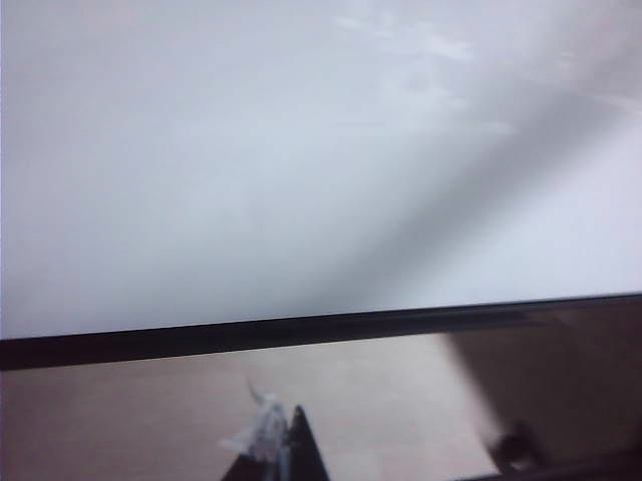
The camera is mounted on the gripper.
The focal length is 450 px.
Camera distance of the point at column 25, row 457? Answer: 1.099 metres
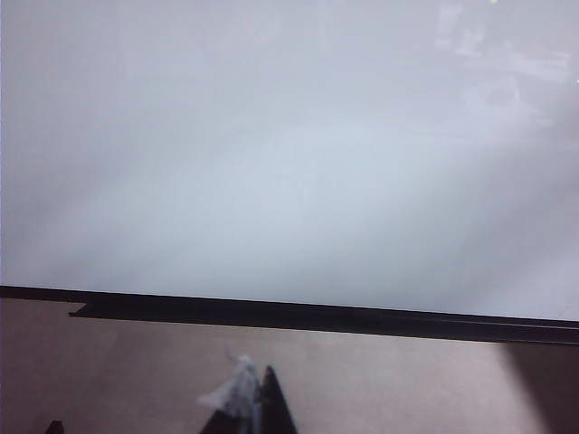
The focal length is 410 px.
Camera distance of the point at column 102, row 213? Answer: 0.443 metres
